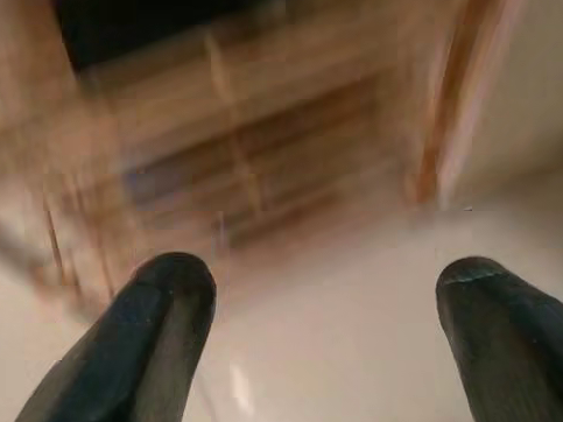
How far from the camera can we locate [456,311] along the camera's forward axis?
9.3 cm

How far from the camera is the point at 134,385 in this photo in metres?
0.060

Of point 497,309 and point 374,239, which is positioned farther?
point 374,239

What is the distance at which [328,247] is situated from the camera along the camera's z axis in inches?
34.82

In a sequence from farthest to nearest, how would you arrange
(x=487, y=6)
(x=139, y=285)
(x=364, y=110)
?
1. (x=364, y=110)
2. (x=487, y=6)
3. (x=139, y=285)

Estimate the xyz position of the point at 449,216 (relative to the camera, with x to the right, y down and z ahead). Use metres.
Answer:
(0.315, 0.010, 0.886)

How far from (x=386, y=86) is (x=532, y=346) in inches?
25.13

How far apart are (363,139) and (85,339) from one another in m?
0.744

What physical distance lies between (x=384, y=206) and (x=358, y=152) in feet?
0.517

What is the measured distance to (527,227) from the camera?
86.4 centimetres

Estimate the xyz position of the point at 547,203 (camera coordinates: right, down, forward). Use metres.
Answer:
(0.498, -0.014, 0.878)

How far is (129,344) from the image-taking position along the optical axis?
65mm

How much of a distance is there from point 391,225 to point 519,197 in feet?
0.815

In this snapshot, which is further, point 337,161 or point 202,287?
point 337,161

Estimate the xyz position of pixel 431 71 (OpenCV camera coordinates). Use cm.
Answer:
(19.2, -17.7, 60.7)

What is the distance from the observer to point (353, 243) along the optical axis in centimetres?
88.3

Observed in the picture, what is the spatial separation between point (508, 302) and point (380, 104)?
2.215 feet

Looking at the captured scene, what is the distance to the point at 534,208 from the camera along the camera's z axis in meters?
0.877

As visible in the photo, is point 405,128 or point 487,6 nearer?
point 487,6

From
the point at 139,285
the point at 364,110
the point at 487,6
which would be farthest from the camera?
the point at 364,110

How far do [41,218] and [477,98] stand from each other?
1.699ft

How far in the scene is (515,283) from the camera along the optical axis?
82mm

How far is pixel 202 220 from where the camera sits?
0.775 meters
